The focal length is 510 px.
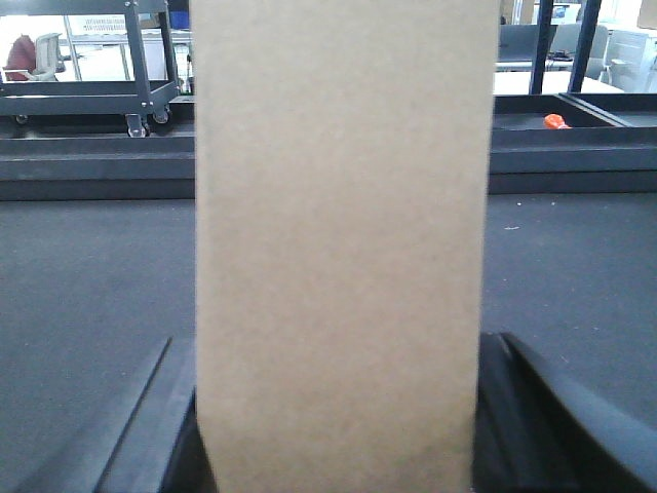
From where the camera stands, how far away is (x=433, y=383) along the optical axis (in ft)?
0.28

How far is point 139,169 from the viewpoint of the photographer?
93.9cm

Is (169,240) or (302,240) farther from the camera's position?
(169,240)

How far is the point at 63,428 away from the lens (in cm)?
47.2

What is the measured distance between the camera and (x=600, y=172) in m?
0.91

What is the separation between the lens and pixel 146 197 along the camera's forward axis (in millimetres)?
957

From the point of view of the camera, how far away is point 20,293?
67.3 centimetres

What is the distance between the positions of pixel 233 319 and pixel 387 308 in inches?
1.02

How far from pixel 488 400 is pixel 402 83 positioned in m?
0.06

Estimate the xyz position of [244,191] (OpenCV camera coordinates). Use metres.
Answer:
(-0.014, -0.006, 0.084)

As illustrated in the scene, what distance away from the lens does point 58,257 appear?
29.85 inches

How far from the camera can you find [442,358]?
0.09 metres

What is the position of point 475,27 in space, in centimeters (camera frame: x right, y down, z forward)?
(2.4, -3.3, 8.2)

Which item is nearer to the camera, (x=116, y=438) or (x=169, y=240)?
(x=116, y=438)

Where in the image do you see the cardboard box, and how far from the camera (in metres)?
[339,205], 0.084 metres

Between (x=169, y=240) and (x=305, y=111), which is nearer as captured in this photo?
(x=305, y=111)

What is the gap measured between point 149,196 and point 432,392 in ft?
3.09
